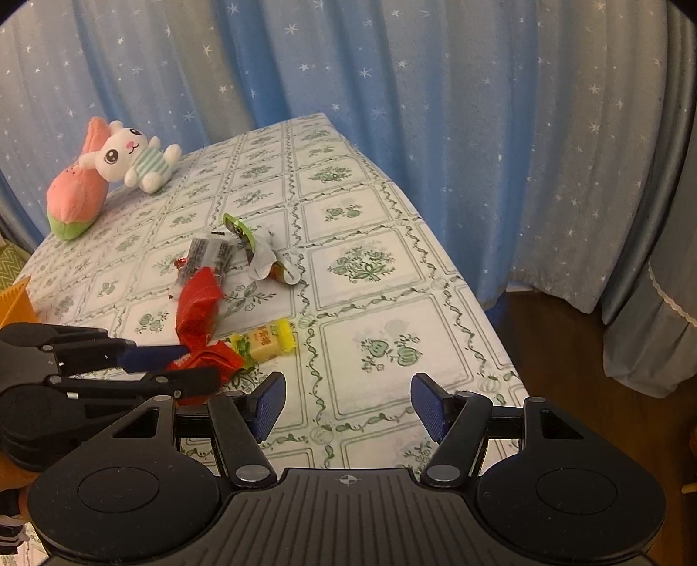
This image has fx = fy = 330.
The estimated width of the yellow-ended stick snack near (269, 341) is 2.4 cm.
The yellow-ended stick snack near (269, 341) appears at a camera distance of 21.7 cm.
